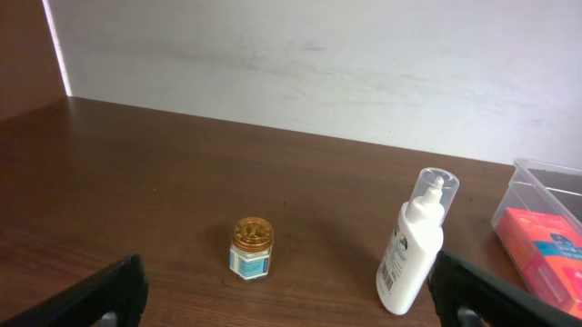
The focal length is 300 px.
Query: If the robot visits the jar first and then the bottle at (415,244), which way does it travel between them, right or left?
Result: Right
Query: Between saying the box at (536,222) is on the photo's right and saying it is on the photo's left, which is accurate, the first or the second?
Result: The first
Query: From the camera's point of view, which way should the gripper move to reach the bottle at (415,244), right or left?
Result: Right
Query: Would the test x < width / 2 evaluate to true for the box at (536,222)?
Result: No
